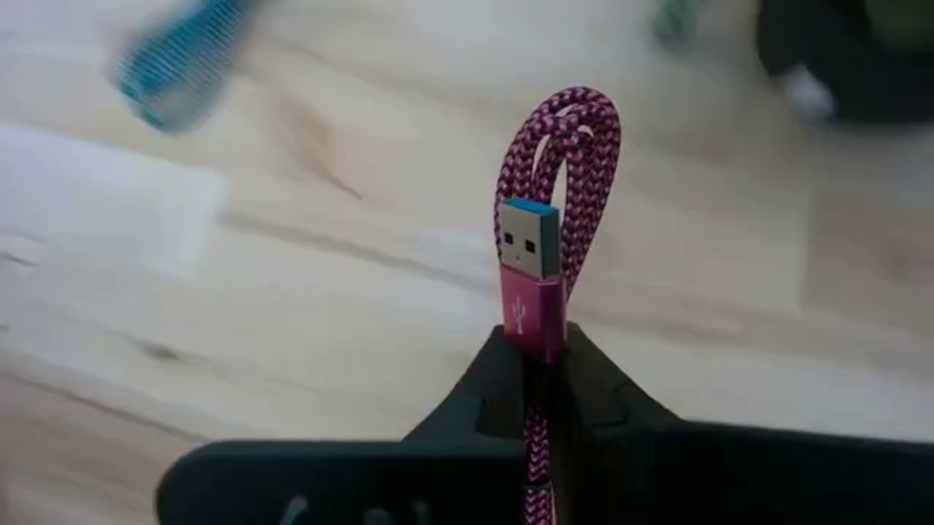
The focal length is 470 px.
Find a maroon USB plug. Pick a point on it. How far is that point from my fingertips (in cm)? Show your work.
Where the fingertips would meet: at (518, 343), depth ~ 10.9 cm
Maroon USB plug: at (530, 219), depth ~ 8.4 cm
Forward = object depth - fingertip depth = 8.4 - 10.9 = -2.5 cm
Right of the fingertips ~ 0.0 cm
Down from the fingertips ~ -2.6 cm
Total distance = sqrt(forward**2 + right**2 + down**2) = sqrt((-2.5)**2 + 0.0**2 + (-2.6)**2) = 3.6 cm
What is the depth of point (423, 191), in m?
0.173
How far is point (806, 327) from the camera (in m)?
0.151
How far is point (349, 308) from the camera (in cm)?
16.9
